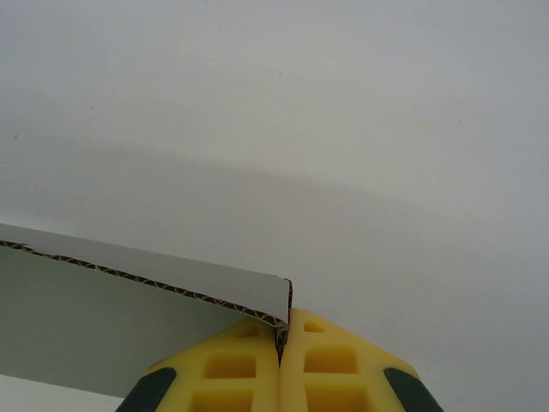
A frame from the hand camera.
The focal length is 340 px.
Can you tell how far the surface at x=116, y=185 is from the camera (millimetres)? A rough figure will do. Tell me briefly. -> 235 mm or so.
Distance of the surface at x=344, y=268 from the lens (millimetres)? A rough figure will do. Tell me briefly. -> Maybe 213 mm.
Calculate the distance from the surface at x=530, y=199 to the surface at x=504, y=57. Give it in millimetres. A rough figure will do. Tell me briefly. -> I'd say 140 mm.
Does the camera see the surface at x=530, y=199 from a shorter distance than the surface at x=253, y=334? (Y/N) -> N.
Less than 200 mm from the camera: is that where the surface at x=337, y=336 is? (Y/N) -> Y.
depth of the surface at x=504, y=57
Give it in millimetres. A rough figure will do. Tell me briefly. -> Depth: 294 mm.
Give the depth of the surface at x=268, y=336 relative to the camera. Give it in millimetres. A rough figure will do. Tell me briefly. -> Roughly 78 mm from the viewpoint.
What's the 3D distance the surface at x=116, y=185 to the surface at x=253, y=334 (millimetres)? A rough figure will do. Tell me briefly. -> It's about 193 mm.
